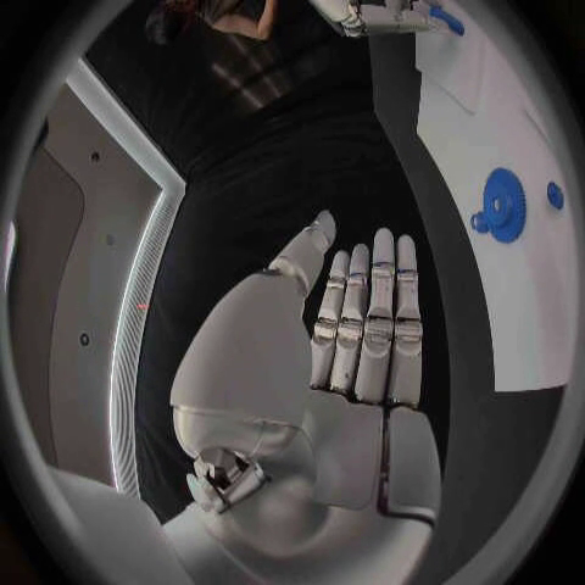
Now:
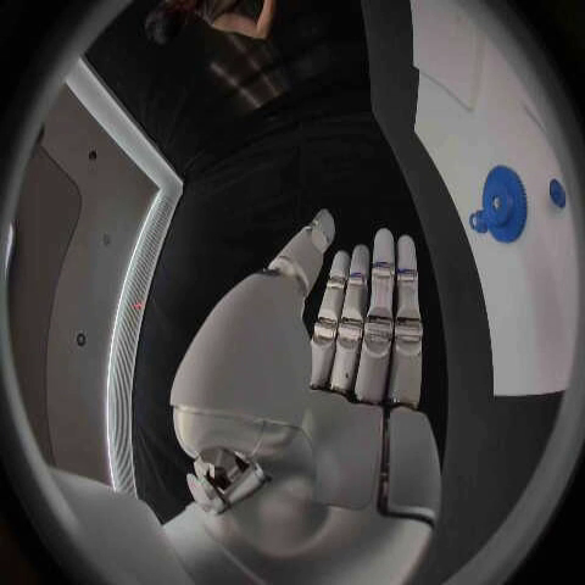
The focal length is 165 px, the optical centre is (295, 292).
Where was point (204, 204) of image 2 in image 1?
[206, 205]
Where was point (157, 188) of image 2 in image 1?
[160, 188]
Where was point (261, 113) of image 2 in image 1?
[263, 114]
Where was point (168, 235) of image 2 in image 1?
[171, 236]
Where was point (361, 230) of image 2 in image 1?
[362, 231]
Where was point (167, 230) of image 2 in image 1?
[170, 231]
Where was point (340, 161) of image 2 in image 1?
[342, 162]
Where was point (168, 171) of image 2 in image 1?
[171, 172]
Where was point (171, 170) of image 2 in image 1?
[173, 170]
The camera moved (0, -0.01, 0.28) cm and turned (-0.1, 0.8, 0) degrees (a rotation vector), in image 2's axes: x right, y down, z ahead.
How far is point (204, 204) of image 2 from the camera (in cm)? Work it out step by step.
In image 1: (206, 205)
Lens distortion: too large to triangulate
Estimated depth: about 110.9 cm
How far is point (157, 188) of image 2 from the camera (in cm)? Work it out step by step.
In image 1: (160, 188)
Lens distortion: too large to triangulate
Estimated depth: about 118.4 cm
